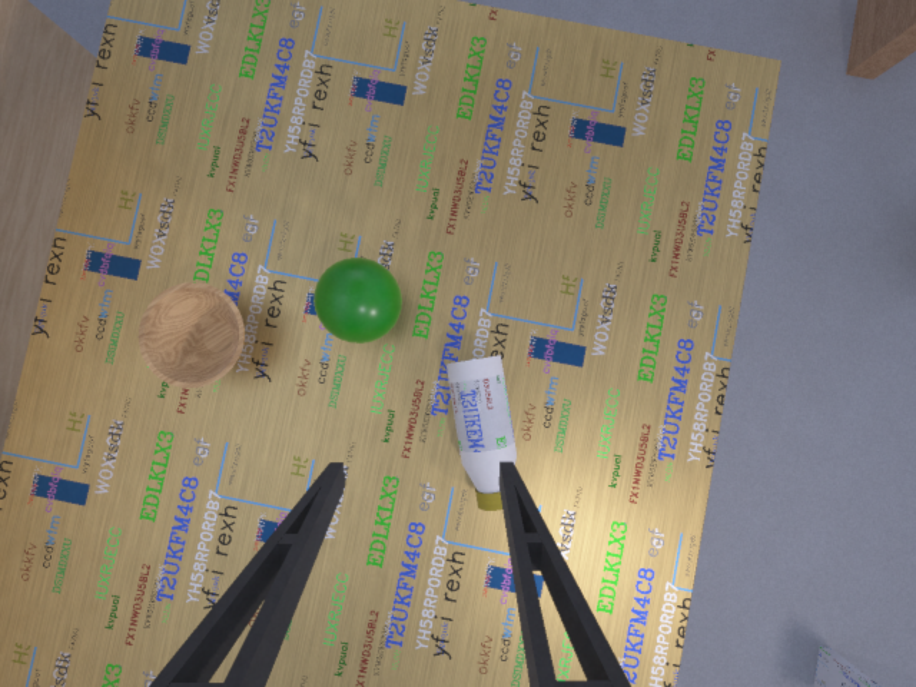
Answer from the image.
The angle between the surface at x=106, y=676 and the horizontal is 0 deg.
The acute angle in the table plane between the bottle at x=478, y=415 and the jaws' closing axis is 81 deg.
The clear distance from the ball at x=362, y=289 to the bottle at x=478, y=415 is 51 mm.
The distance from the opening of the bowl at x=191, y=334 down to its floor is 35 mm.
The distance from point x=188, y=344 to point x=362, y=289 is 171 mm.
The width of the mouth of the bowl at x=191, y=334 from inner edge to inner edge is 74 mm.
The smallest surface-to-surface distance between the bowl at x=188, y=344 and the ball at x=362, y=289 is 57 mm.
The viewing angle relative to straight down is 2 deg.
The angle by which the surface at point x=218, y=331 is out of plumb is 88 deg.
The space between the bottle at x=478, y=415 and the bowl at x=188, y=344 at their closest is 157 mm.
